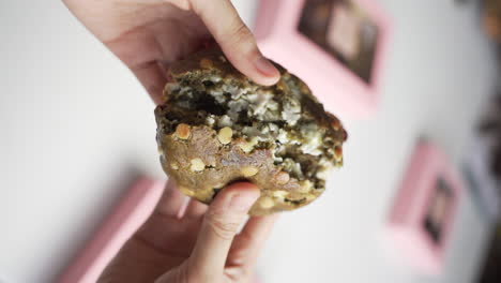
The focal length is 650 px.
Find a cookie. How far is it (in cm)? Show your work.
Pixel: (245, 133)
Opposite edges: (160, 105), (339, 165)
Size in the image = sqrt((339 - 160)^2 + (165 - 105)^2) = 189 px
Real size: about 10.0 cm
Distance = focal length * real size / size in the image = 650 * 10.0 / 189 = 34.4 cm
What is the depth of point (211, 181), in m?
0.34
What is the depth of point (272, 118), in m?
0.34
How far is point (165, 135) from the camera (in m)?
0.33
